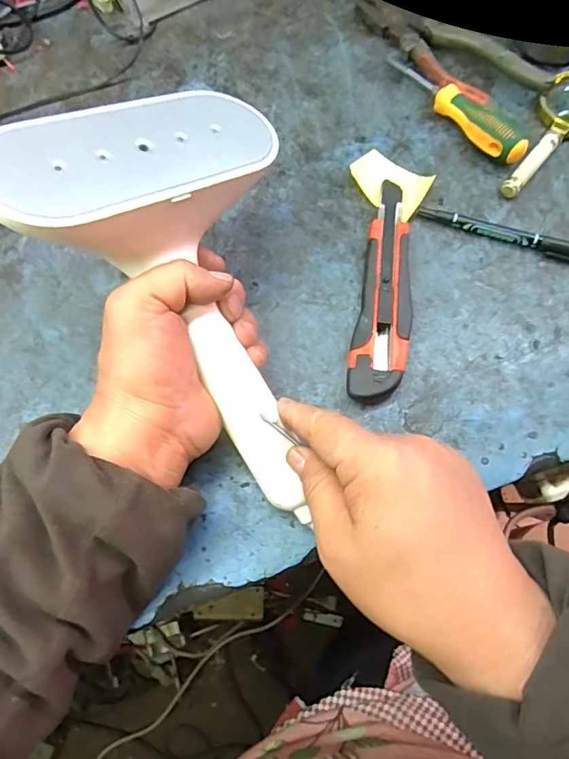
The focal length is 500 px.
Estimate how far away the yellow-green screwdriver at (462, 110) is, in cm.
41.2
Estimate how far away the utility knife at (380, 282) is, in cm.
36.4
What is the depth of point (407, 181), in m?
0.387
